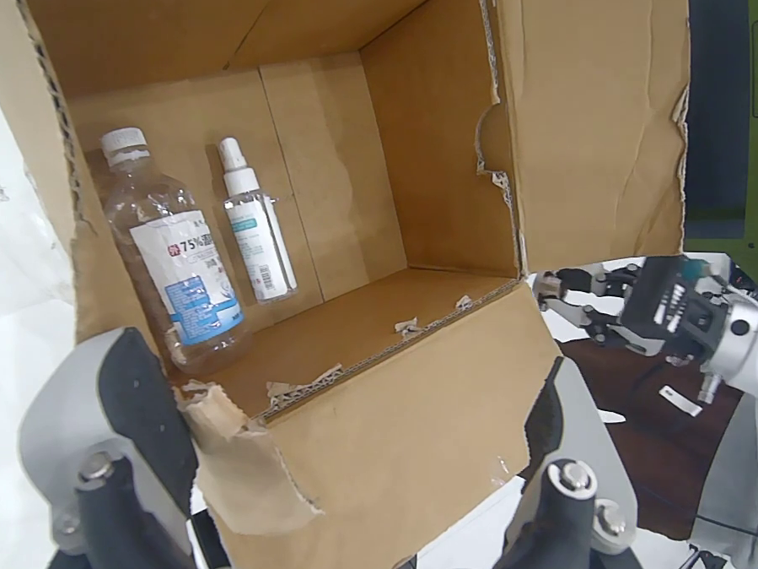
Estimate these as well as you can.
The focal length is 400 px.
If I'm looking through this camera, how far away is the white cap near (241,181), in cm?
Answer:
32.4 centimetres
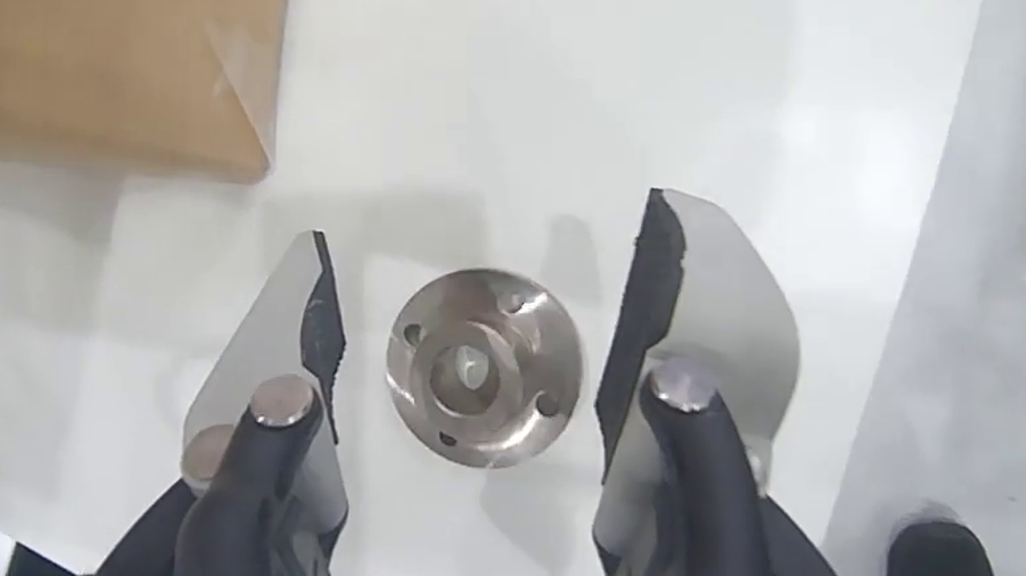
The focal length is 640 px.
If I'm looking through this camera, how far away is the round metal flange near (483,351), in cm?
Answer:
17.7 centimetres
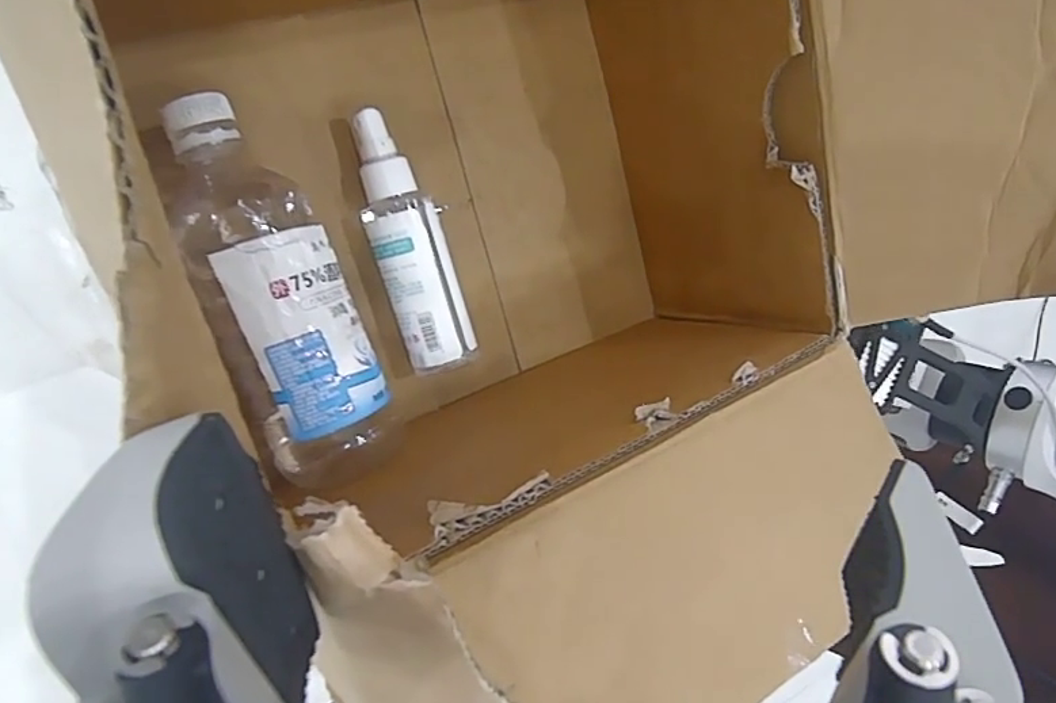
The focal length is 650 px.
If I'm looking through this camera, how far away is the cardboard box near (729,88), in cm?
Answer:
33.4 centimetres
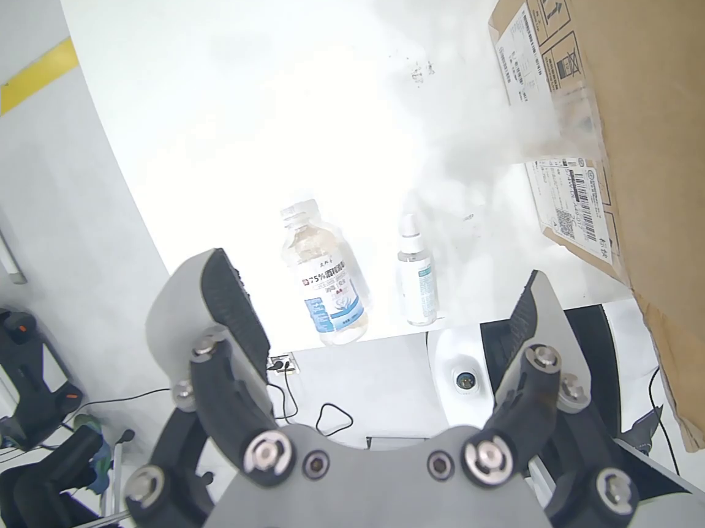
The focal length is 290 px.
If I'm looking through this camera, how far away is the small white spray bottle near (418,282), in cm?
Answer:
34.8 centimetres
